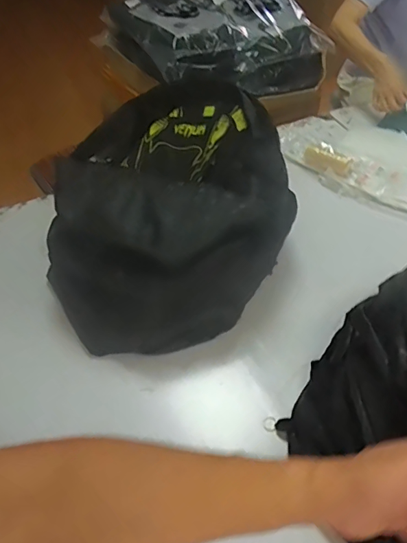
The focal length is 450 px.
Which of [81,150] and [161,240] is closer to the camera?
[161,240]

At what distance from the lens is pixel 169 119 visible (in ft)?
3.026

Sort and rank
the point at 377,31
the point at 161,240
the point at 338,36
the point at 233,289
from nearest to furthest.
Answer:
1. the point at 161,240
2. the point at 233,289
3. the point at 338,36
4. the point at 377,31

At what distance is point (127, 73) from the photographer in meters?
1.132

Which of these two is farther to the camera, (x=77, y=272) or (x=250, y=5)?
(x=250, y=5)

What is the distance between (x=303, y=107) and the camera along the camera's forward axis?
52.37 inches

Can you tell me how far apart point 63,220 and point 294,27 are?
845mm

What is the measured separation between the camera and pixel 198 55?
1.127m

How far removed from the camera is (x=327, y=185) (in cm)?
111.8

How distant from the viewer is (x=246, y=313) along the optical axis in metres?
0.919

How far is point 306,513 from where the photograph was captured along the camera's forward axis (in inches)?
13.75

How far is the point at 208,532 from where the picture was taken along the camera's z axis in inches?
13.36

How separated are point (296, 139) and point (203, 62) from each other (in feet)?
1.028

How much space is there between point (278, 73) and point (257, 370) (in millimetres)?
911

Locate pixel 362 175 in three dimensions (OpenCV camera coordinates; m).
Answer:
(0.387, -0.233, 1.077)

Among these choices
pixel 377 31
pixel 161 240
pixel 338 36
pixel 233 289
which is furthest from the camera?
pixel 377 31

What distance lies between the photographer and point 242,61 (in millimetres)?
1215

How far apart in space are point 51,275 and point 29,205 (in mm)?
226

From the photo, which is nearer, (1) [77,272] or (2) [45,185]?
(1) [77,272]

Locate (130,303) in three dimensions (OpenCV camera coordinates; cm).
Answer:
(-13.6, 5.9, 82.3)

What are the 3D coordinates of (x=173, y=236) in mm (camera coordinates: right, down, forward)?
(-52, -60, 759)

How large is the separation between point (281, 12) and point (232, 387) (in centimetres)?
101.2

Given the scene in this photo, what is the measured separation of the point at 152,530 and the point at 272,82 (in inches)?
50.75
